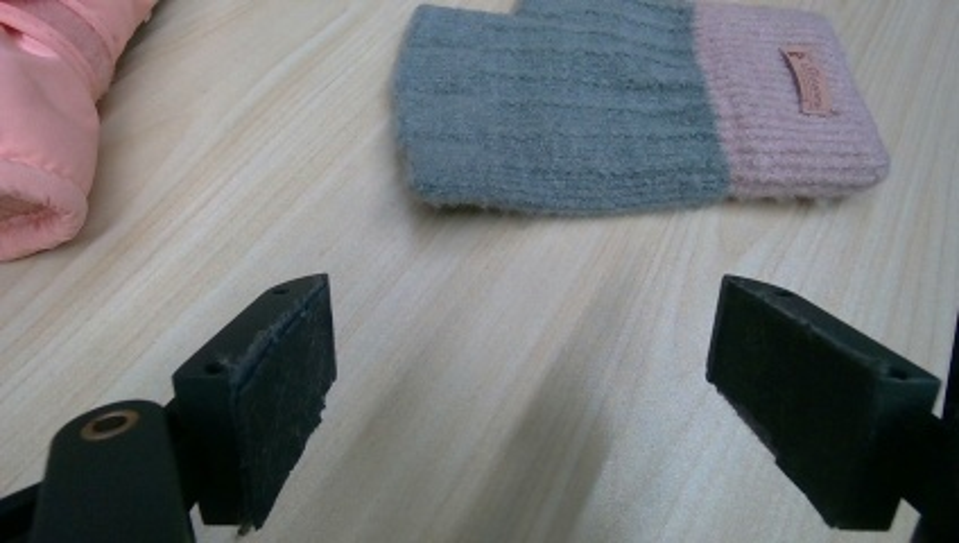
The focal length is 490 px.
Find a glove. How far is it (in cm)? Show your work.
Pixel: (632, 107)
Edge pixels: (392, 108), (867, 108)
Size in the image = 867 - 392 = 475 px
Actual size ≈ 15.5 cm
Distance = focal length * actual size / size in the image = 490 * 15.5 / 475 = 16.0 cm
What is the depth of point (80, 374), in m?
0.120
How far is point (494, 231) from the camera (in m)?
0.147
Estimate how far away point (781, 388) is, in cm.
7.6
